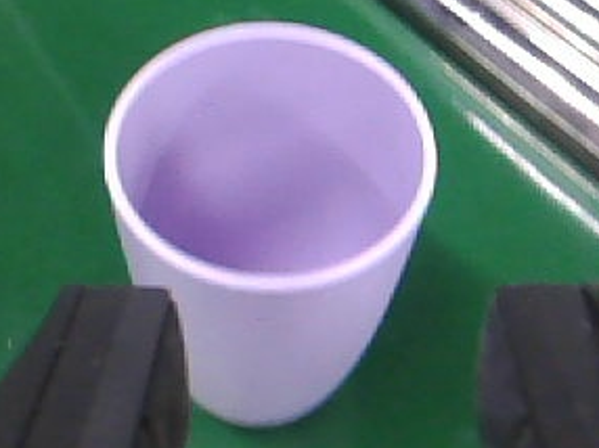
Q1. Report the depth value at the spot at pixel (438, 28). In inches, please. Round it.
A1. 17 in

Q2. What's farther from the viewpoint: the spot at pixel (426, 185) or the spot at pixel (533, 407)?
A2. the spot at pixel (426, 185)

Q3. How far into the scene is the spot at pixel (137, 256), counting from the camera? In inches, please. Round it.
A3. 10 in

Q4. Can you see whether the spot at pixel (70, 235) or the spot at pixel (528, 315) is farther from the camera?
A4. the spot at pixel (70, 235)

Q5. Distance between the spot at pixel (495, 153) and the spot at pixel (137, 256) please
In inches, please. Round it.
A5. 6 in

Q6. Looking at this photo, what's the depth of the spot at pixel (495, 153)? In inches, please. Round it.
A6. 15 in

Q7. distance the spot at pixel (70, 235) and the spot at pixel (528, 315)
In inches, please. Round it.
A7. 10 in

